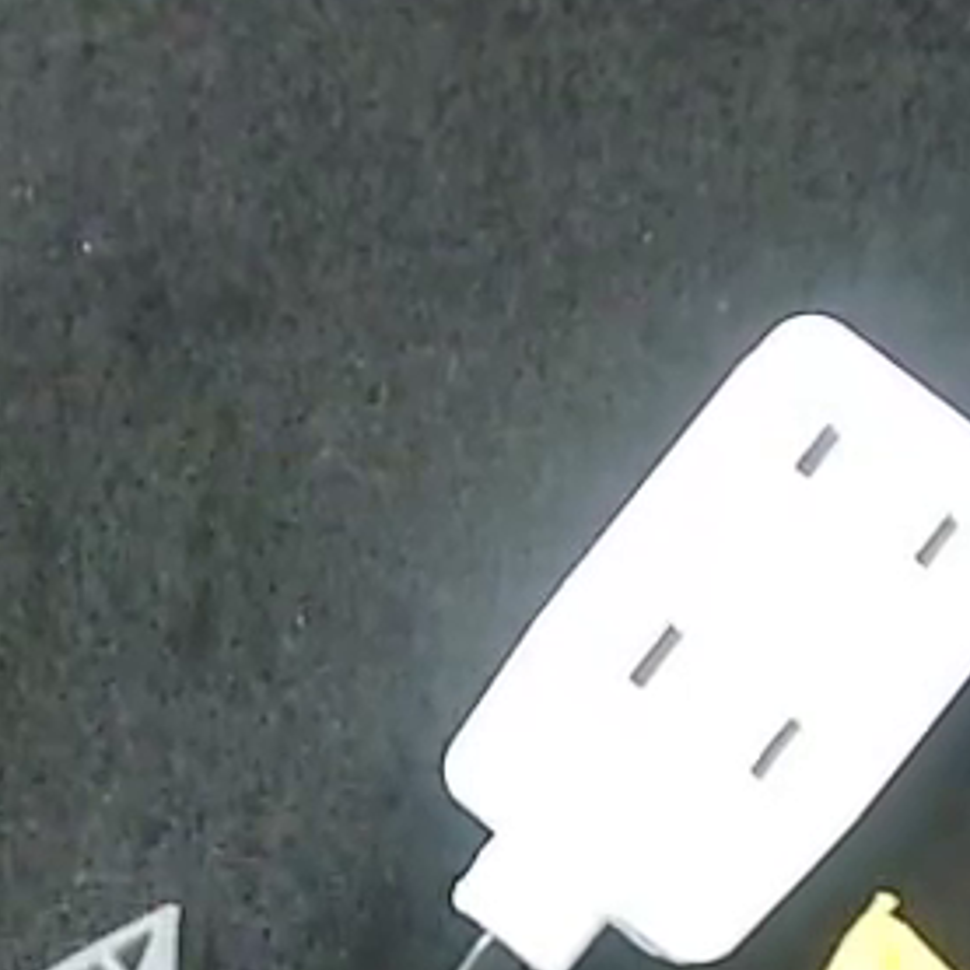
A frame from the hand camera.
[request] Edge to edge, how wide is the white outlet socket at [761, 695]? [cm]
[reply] 3.0
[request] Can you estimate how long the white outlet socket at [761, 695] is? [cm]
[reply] 5.6
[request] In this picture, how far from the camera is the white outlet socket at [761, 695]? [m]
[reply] 0.128
